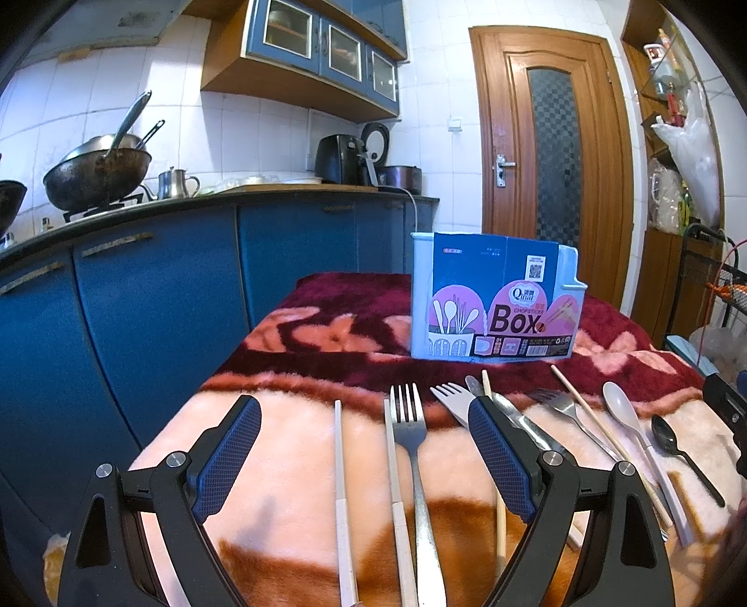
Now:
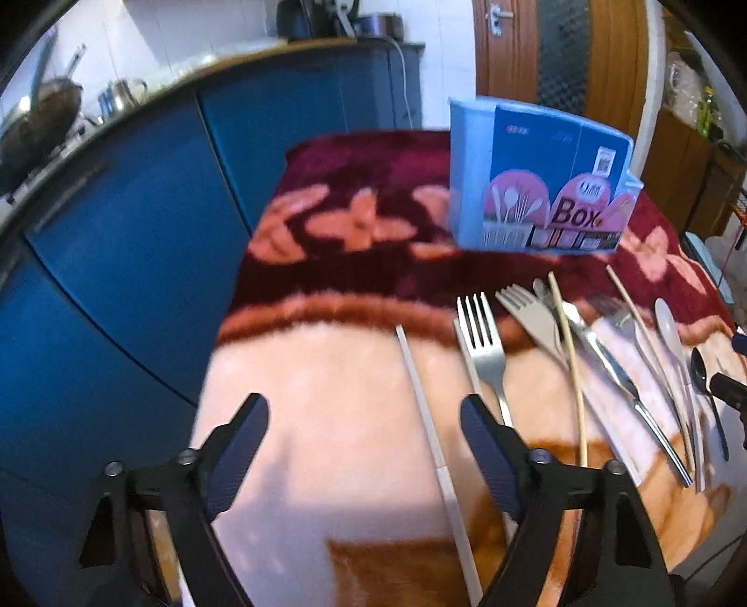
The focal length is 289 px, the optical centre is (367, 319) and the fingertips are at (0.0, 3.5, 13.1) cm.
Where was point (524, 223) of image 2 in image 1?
[465, 333]
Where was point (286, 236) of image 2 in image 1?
[276, 336]
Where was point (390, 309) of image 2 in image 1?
[334, 389]
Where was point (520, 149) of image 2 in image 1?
[457, 266]
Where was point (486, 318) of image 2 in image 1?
[414, 400]
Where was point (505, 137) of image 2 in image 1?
[443, 257]
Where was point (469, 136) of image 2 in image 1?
[416, 260]
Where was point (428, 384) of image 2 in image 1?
[351, 444]
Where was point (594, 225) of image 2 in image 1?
[536, 331]
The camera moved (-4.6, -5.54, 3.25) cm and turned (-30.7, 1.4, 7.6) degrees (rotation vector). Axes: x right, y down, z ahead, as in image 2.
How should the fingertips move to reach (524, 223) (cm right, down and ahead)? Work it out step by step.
Same point in image 1: (465, 333)
Lens distortion: too large to triangulate
Depth: about 19.2 cm
Right of the camera: about 12.3 cm
Down from the camera: about -7.5 cm
Offset = (right, down, depth) - fingertips = (12.3, -7.5, 19.2) - (0.0, 3.5, 13.1) = (12.3, -11.0, 6.1) cm
Between the fingers? no
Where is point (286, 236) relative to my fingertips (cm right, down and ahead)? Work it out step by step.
Same point in image 1: (276, 336)
Lens distortion: too large to triangulate
Depth: about 26.8 cm
Right of the camera: about -7.9 cm
Down from the camera: about -8.2 cm
Offset = (right, down, depth) - fingertips = (-7.9, -8.2, 26.8) - (0.0, 3.5, 13.1) = (-7.9, -11.7, 13.7) cm
Between the fingers? no
